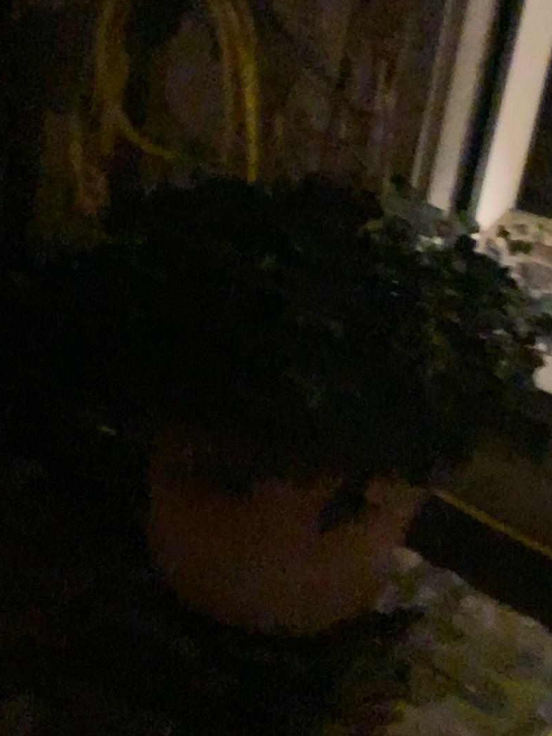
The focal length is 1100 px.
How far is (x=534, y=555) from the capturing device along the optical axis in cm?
212

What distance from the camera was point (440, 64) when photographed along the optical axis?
196 centimetres

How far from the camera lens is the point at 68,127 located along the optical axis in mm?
2447

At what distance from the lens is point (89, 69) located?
2.35 meters

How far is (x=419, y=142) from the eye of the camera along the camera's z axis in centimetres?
206

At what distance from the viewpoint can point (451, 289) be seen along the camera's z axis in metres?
1.73

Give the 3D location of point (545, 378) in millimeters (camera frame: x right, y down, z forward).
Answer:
(487, 17, 2024)

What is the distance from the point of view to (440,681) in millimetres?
1819

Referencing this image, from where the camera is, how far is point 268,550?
1.72 metres

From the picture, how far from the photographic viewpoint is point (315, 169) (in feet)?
6.90

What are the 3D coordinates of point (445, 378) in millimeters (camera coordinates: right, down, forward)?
(237, 13, 1557)
